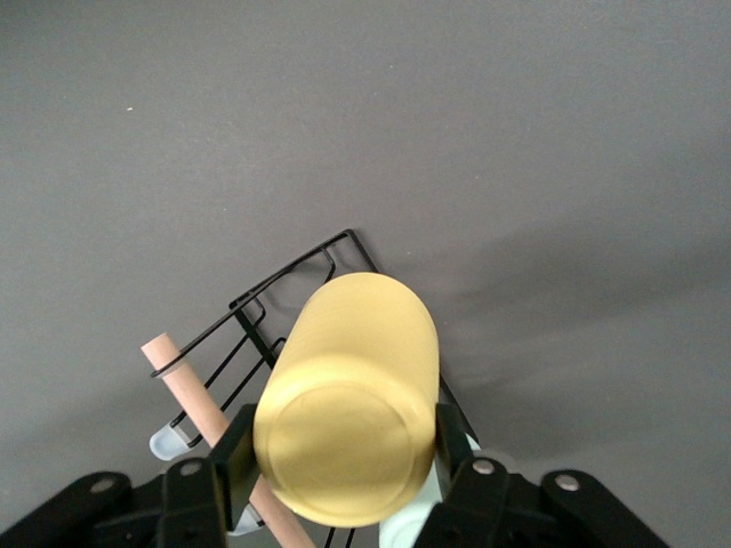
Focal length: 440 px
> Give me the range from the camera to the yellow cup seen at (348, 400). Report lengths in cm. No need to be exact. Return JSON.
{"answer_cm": 13}
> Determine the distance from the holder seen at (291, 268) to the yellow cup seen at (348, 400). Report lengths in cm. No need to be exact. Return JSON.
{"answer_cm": 26}
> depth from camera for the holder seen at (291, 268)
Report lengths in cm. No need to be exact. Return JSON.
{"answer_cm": 38}
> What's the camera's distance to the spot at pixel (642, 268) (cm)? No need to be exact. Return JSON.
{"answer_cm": 33}
